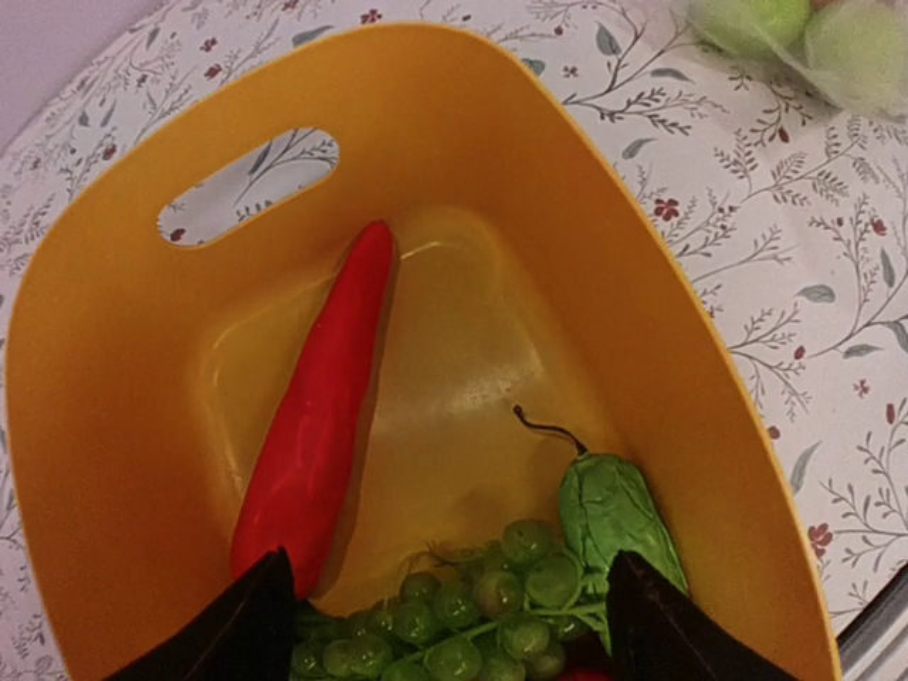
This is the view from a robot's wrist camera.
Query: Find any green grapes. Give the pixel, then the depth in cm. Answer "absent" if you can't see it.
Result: (475,610), 16.2 centimeters
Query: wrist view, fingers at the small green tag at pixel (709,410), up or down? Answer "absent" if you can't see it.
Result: absent
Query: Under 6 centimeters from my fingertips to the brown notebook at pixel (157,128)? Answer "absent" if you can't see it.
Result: absent
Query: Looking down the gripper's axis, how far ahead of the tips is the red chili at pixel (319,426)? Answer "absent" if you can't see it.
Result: 8.8 centimeters
